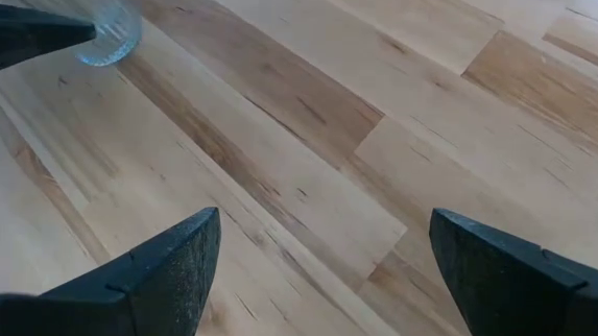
lens-to-pixel [33, 250] distance: 9.0in
far object pixel [117, 171] vs pixel [337, 331]: Pixel [117, 171]
pixel [337, 331] / pixel [117, 171] distance: 6.9in
depth reading for pixel [471, 211]: 6.8in
lens-to-pixel [259, 303] distance: 7.3in
pixel [480, 194] camera distance: 6.9in
pixel [425, 317] depth value: 6.5in
